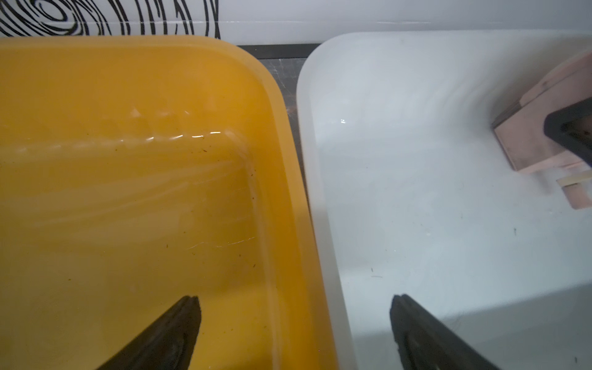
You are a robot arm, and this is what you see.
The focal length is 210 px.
lateral gap from the fingertips to the yellow bin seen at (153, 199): Left: 0.11 m.
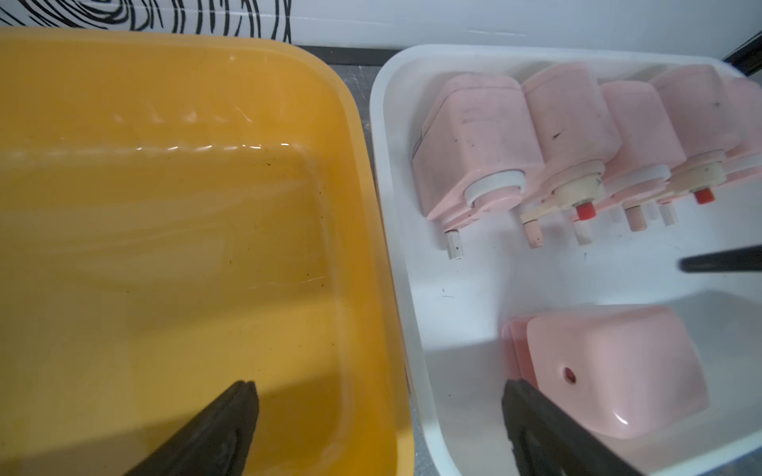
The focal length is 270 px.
lateral gap from the fingertips to the pink sharpener seen at (609, 359): Right: 0.11 m.
